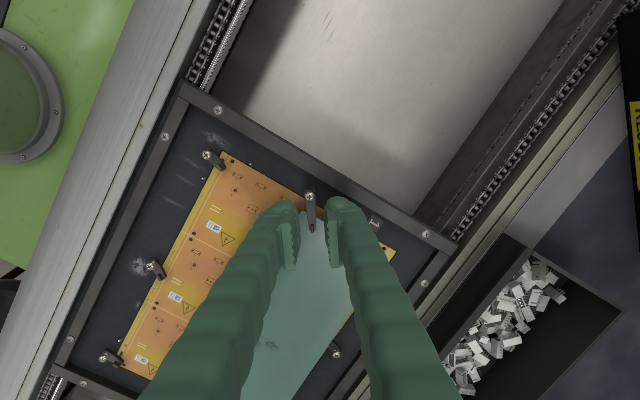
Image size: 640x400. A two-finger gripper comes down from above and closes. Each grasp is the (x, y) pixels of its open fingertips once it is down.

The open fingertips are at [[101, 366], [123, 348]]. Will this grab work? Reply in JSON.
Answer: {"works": true}

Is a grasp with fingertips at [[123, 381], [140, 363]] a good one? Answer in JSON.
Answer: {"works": false, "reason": "misses"}

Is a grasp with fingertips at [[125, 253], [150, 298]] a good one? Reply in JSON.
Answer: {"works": false, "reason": "misses"}

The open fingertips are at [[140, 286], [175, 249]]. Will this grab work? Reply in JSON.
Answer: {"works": true}

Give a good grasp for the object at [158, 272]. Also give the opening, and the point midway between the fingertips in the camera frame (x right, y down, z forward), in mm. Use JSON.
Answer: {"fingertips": [[141, 274], [172, 262]], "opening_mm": 31, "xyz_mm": [-142, 60, 277]}

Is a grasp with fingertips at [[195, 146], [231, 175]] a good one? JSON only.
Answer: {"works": true}

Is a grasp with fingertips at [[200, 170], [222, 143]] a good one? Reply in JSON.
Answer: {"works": true}

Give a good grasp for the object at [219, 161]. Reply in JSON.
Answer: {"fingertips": [[194, 142], [233, 178]]}

